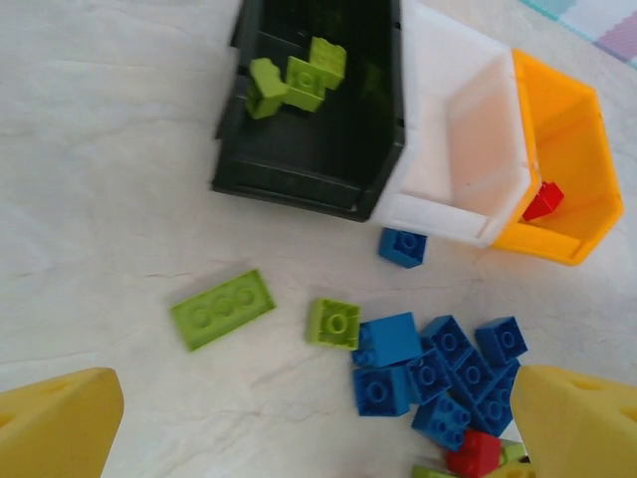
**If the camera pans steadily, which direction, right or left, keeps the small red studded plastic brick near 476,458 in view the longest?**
right

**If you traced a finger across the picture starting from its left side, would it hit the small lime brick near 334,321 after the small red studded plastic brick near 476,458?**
no

